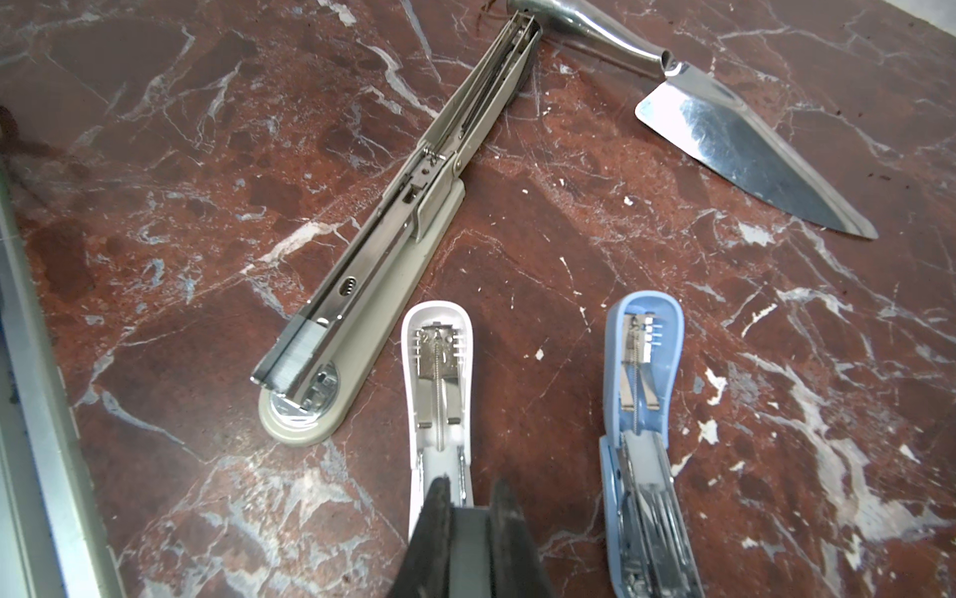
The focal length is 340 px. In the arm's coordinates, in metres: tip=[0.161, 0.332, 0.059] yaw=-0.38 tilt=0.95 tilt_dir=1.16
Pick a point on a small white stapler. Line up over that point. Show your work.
Small white stapler: pixel (440, 373)
Where the gripper would land: (461, 494)
Error right in the image ≈ -0.007 m
Error up in the image ≈ 0.040 m
Image right, in the arm's axes = (cos(yaw), sin(yaw)) = (cos(-0.38), sin(-0.38)) = (0.929, -0.371)
Image up, in the arm's axes = (-sin(yaw), cos(yaw)) = (0.371, 0.929)
Move = error right × image right + error up × image up = -0.007 × (0.929, -0.371) + 0.040 × (0.371, 0.929) = (0.008, 0.040) m
Target = tip + move = (0.161, 0.332) + (0.008, 0.040) = (0.169, 0.372) m
Distance to move = √(0.008² + 0.040²) = 0.041 m
Lined up to begin with (within 0.02 m)? 0.041 ≥ 0.02, so no
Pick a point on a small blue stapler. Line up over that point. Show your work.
Small blue stapler: pixel (644, 363)
Where the gripper would land: (461, 494)
Error right in the image ≈ 0.079 m
Error up in the image ≈ 0.045 m
Image right, in the arm's axes = (cos(yaw), sin(yaw)) = (cos(-0.38), sin(-0.38)) = (0.929, -0.371)
Image up, in the arm's axes = (-sin(yaw), cos(yaw)) = (0.371, 0.929)
Move = error right × image right + error up × image up = 0.079 × (0.929, -0.371) + 0.045 × (0.371, 0.929) = (0.090, 0.012) m
Target = tip + move = (0.161, 0.332) + (0.090, 0.012) = (0.251, 0.344) m
Distance to move = √(0.090² + 0.012²) = 0.091 m
Lined up to begin with (within 0.02 m)? 0.091 ≥ 0.02, so no
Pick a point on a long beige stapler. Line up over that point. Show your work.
Long beige stapler: pixel (393, 248)
Where the gripper would land: (461, 494)
Error right in the image ≈ -0.031 m
Error up in the image ≈ 0.094 m
Image right, in the arm's axes = (cos(yaw), sin(yaw)) = (cos(-0.38), sin(-0.38)) = (0.929, -0.371)
Image up, in the arm's axes = (-sin(yaw), cos(yaw)) = (0.371, 0.929)
Move = error right × image right + error up × image up = -0.031 × (0.929, -0.371) + 0.094 × (0.371, 0.929) = (0.006, 0.099) m
Target = tip + move = (0.161, 0.332) + (0.006, 0.099) = (0.167, 0.431) m
Distance to move = √(0.006² + 0.099²) = 0.099 m
Lined up to begin with (within 0.02 m)? 0.099 ≥ 0.02, so no
